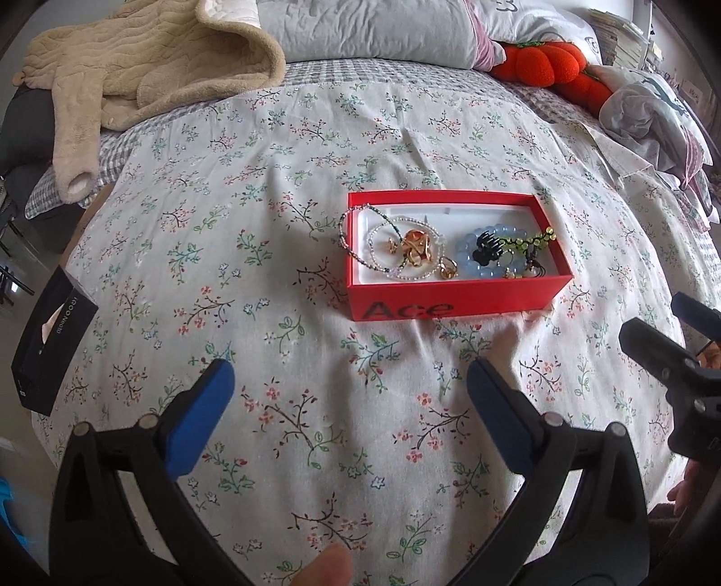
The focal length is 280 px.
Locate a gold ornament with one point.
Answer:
(415, 250)

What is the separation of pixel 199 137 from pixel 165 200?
17.5cm

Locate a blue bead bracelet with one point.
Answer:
(487,264)

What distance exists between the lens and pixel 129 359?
198mm

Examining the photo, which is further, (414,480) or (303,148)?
(303,148)

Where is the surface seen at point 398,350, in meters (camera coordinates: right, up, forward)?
(0.038, -0.052, 0.208)

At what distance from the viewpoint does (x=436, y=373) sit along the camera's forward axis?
197 millimetres

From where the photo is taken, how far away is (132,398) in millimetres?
177

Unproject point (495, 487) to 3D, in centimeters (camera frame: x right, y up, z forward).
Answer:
(10.3, -14.4, 13.5)

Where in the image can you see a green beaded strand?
(532, 240)

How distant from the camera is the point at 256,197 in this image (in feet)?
0.980

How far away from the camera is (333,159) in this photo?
1.133 ft

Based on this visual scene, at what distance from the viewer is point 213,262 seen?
25.4 cm

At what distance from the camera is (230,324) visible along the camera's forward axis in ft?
0.717

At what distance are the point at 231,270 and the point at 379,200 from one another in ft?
0.494

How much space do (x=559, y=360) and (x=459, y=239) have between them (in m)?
0.143

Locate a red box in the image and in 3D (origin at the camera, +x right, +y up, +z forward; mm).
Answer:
[455, 300], at (79, -12, 193)

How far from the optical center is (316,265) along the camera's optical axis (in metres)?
0.245

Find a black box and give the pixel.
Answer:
[52, 347]

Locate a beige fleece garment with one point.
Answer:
(134, 76)

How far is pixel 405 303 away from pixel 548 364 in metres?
0.142

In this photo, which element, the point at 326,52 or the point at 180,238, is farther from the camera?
the point at 326,52

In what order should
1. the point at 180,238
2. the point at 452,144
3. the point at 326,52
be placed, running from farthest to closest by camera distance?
the point at 326,52 > the point at 452,144 > the point at 180,238
